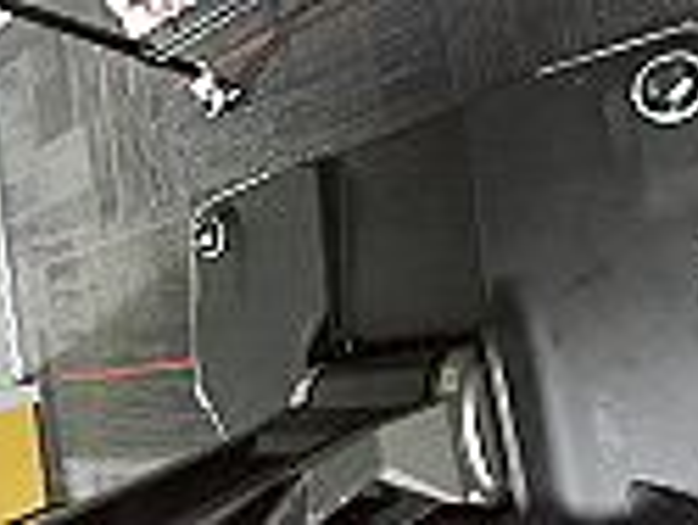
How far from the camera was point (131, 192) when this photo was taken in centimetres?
110.2

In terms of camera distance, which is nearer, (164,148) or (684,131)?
(684,131)

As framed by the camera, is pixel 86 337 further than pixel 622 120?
Yes

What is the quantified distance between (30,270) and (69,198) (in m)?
0.264

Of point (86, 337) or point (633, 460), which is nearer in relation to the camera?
point (633, 460)

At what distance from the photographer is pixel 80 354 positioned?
1261 millimetres

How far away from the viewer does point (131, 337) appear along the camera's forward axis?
3.818 ft

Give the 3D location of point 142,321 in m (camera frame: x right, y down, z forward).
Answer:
(-0.466, 0.134, 1.137)

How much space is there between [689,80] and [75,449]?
1.514 metres

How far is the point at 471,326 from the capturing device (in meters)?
0.492

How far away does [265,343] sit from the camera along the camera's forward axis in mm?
608

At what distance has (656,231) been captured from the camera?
1.249ft

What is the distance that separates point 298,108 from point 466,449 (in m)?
0.668

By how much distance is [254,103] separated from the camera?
0.915 metres

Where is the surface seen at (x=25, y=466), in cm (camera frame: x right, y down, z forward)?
(-86.6, 54.8, 135.7)

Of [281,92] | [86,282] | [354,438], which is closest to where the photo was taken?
[354,438]

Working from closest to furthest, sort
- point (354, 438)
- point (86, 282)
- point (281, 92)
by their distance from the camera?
point (354, 438) < point (281, 92) < point (86, 282)

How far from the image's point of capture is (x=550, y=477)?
41.2 cm

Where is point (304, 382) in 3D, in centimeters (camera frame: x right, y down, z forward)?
(-4.1, 11.4, 46.3)

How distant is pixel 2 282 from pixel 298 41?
1.089m

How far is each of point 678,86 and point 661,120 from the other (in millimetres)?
28

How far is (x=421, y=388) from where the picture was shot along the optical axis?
1.300ft

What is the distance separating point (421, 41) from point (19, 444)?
4.666ft
